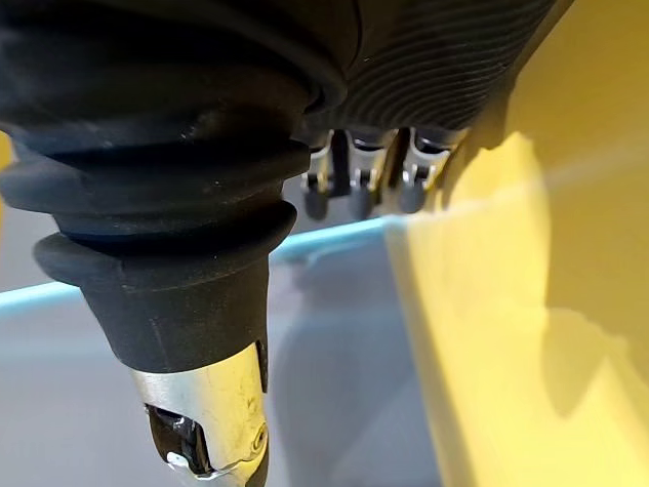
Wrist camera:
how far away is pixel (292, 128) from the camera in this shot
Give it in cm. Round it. Around 6 centimetres
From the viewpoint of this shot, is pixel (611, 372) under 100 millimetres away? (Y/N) Y
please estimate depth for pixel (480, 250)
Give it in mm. Around 106 millimetres
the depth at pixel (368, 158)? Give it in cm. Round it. Around 12 centimetres
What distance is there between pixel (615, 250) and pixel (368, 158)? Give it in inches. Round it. Around 3 inches
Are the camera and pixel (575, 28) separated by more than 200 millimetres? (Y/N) N
